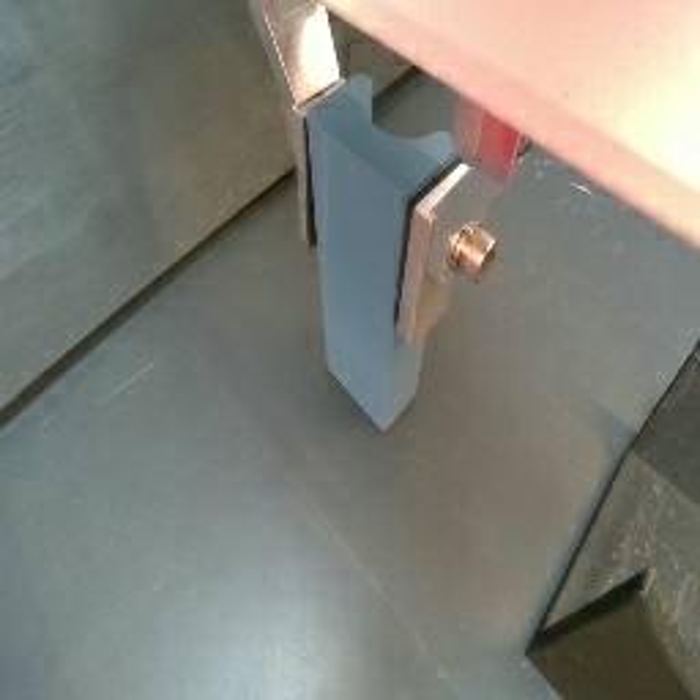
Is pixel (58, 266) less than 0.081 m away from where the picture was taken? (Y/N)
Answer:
N
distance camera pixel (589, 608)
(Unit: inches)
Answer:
4.4 in
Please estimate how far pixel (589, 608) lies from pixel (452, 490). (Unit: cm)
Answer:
6.9 cm
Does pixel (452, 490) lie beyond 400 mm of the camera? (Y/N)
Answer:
N
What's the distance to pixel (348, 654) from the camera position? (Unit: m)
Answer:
0.152 m
